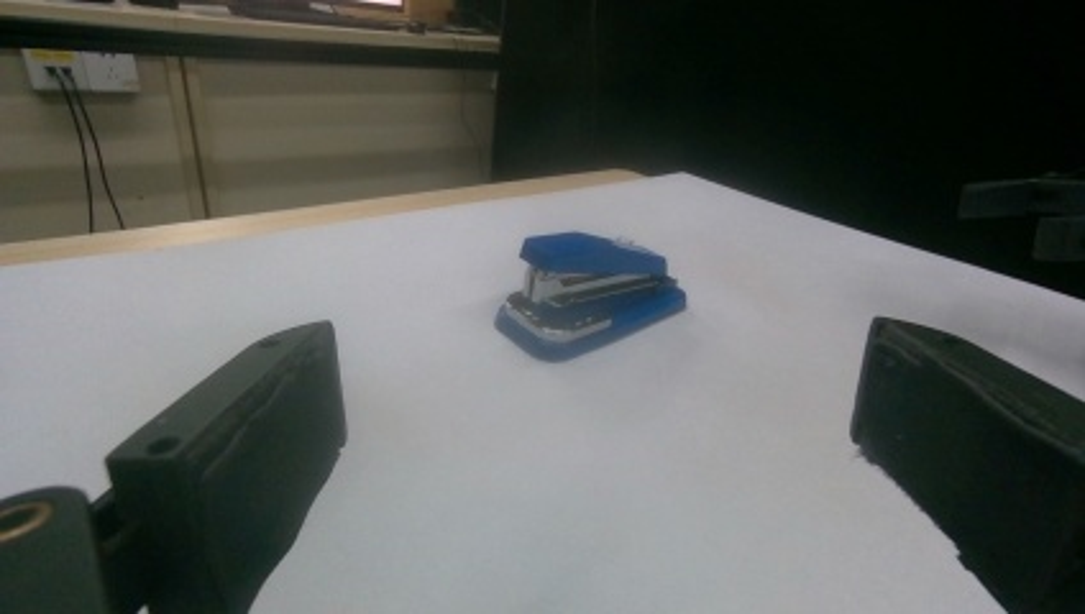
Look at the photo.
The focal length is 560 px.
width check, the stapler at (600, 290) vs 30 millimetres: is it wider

Yes.

